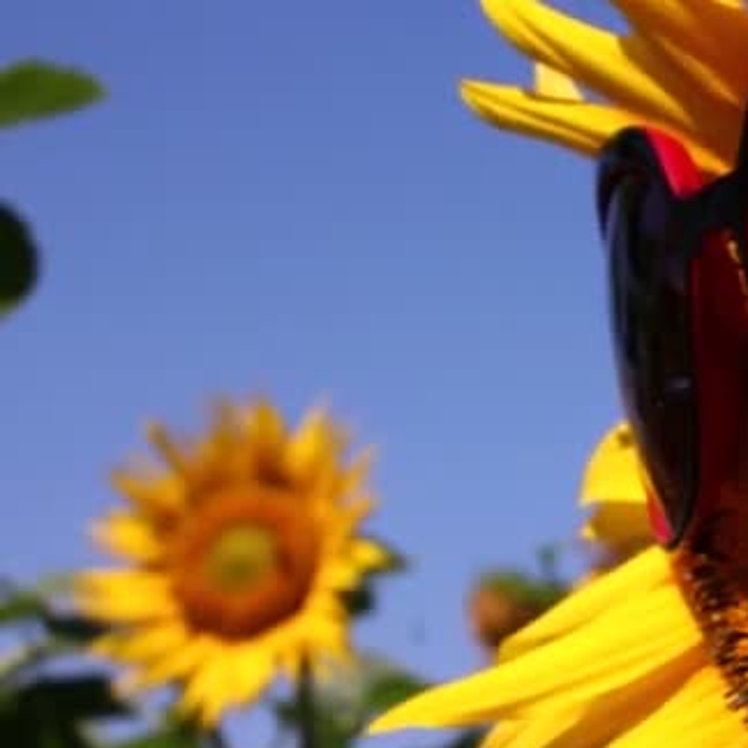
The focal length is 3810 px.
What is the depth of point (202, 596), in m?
2.362
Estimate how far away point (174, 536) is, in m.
2.401
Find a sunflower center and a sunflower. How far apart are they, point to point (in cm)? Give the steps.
Sunflower center: pixel (245, 562), depth ≈ 232.6 cm
Sunflower: pixel (232, 557), depth ≈ 233.4 cm
Difference in the image plane ≈ 1.0 cm
Depth difference = 233.4 - 232.6 = 0.8 cm
Straight-line distance = √(difference in the image plane² + depth difference²) = √(1.0² + 0.8²) = 1.3 cm
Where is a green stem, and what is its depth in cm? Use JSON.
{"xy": [308, 723], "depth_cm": 228.3}
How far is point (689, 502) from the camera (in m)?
1.344
